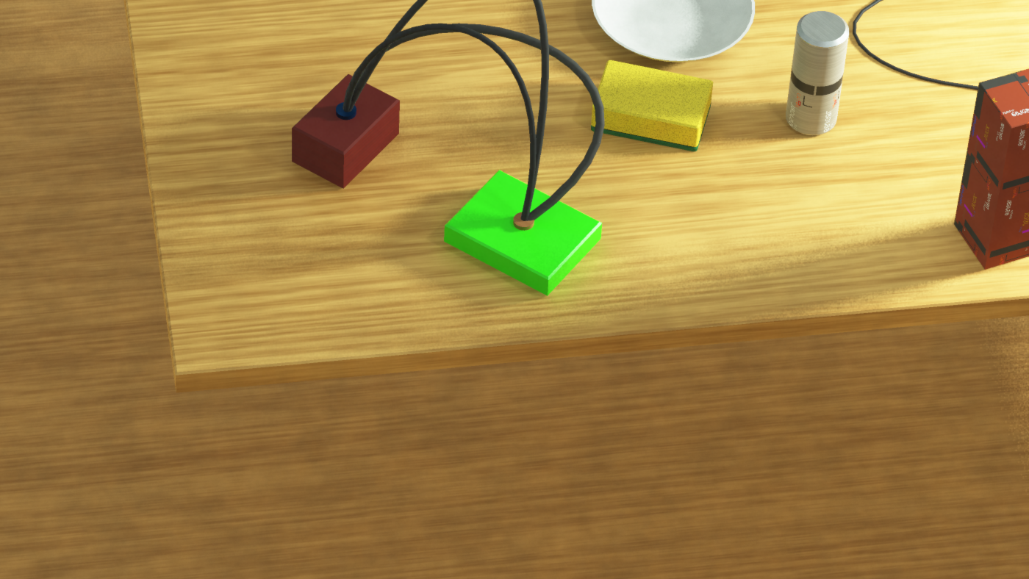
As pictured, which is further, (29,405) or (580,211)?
(29,405)

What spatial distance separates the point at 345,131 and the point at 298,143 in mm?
51

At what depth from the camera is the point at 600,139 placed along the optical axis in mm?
4008

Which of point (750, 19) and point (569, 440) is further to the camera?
point (569, 440)

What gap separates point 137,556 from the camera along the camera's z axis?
4603mm

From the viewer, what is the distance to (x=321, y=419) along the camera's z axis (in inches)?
187.13

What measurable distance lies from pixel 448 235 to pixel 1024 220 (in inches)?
22.57

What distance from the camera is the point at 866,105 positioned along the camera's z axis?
4.20m

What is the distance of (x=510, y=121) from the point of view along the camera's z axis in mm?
4157

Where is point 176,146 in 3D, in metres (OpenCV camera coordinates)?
(-0.344, -0.146, 4.113)

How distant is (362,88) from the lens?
4053 mm

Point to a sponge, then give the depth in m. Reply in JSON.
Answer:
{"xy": [653, 105], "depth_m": 4.129}

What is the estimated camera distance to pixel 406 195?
13.386ft

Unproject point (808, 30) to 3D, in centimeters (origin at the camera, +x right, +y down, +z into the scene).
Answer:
(29.7, -26.1, 407.3)

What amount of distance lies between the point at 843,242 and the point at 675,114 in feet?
0.73

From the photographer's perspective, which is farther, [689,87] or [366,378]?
[366,378]

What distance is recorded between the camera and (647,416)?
4.78 metres

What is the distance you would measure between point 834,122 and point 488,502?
2.486ft
